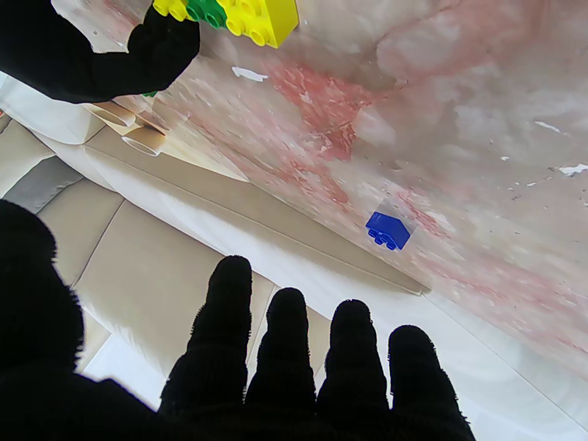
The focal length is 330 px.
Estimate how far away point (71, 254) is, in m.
0.65
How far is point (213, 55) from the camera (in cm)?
25.8
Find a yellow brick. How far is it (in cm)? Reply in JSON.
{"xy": [261, 19], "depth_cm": 15.4}
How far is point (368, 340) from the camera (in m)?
0.13
